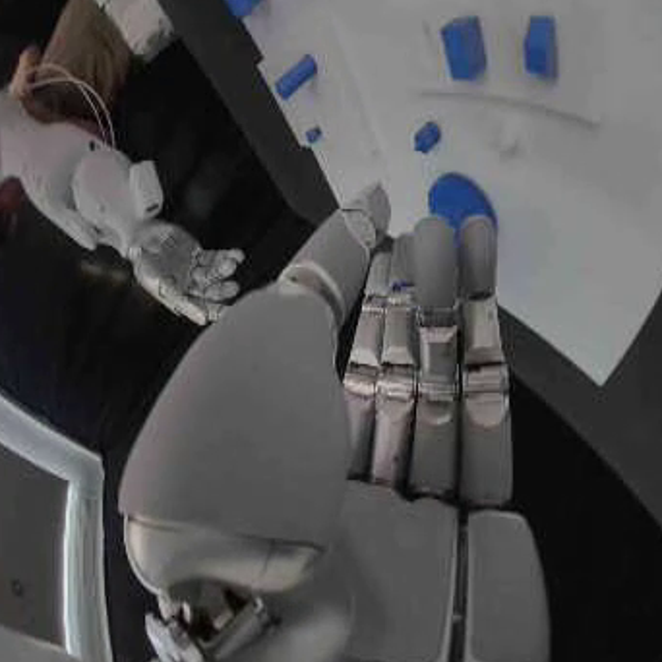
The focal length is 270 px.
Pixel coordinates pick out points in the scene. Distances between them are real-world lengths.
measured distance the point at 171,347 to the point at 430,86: 143cm
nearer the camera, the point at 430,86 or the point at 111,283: The point at 430,86
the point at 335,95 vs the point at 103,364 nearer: The point at 335,95
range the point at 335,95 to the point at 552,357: 29cm
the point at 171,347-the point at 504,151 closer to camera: The point at 504,151
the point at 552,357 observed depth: 21cm
